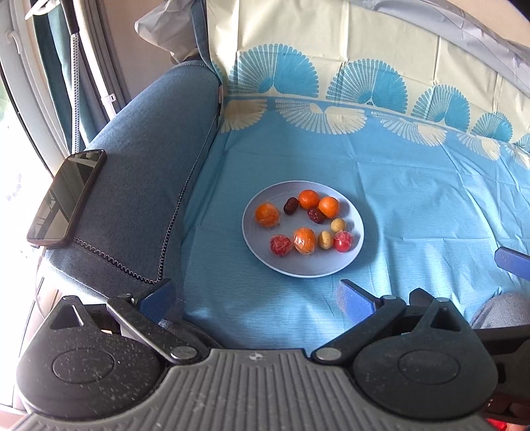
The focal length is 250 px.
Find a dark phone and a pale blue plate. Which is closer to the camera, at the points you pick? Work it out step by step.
Dark phone: pixel (59, 210), depth ≈ 22.4 cm
Pale blue plate: pixel (324, 262), depth ≈ 35.4 cm
Depths: 22.4 < 35.4
Closer to the camera: dark phone
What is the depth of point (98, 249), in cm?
22.8
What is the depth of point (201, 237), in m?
0.381
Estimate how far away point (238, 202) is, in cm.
43.4
